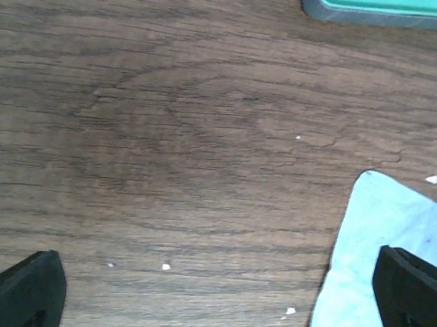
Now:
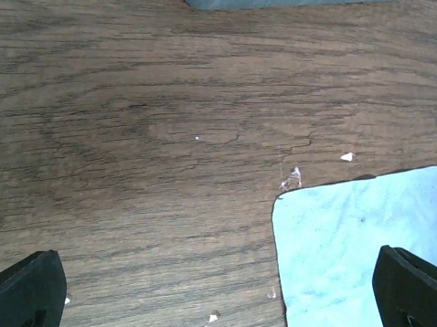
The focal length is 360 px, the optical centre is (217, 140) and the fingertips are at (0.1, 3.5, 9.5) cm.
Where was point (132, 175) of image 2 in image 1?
[237, 162]
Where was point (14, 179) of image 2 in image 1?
[138, 148]
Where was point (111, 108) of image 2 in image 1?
[228, 97]
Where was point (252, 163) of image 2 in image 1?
[344, 169]
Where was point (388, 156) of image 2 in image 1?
out of view
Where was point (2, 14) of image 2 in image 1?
[149, 0]
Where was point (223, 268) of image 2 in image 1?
[306, 264]
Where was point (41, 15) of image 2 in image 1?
[180, 6]
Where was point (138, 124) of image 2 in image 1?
[249, 116]
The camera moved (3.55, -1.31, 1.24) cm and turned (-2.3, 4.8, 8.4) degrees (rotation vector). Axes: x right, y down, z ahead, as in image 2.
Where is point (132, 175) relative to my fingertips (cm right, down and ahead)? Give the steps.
Same point in image 1: (237, 162)
Lens distortion: small
Without the rotation = (237, 162) rotated by (2.3, -4.8, -8.4) degrees = (209, 147)
Parallax in x = 209 - 132 = 77 px
Pixels from centre = 209 - 217 = -8 px
Depth = (focal length * move right - pixels from centre * move ahead) / parallax = (360 * 3.55 - (-8) * 1.24) / 77 = (1278 - (-9.92)) / 77 = 1287.92 / 77 = 16.7 cm
Right of the camera = (x - centre x) * depth / focal length = (132 - 217) * 16.7 / 360 = -3.9 cm
Down from the camera = (y - centre y) * depth / focal length = (175 - 140) * 16.7 / 360 = 1.6 cm
From the fingertips = (right, down, depth) - fingertips = (-3.9, 1.6, 16.7) - (0.1, 3.5, 9.5) = (-4.0, -1.9, 7.2) cm
Between the fingers? no
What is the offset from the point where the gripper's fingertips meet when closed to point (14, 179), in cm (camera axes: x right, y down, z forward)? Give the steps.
Same point in image 1: (138, 148)
Lens distortion: small
Without the rotation = (138, 148) rotated by (2.3, -4.8, -8.4) degrees = (107, 148)
Parallax in x = 107 - 14 = 93 px
Pixels from centre = 107 - 217 = -110 px
Depth = (focal length * move right - pixels from centre * move ahead) / parallax = (360 * 3.55 - (-110) * 1.24) / 93 = (1278 - (-136.4)) / 93 = 1414.4 / 93 = 15.2 cm
Right of the camera ~ -8.7 cm
Down from the camera ~ 1.7 cm
From the fingertips = (right, down, depth) - fingertips = (-8.7, 1.7, 15.2) - (0.1, 3.5, 9.5) = (-8.8, -1.8, 5.7) cm
Between the fingers? no
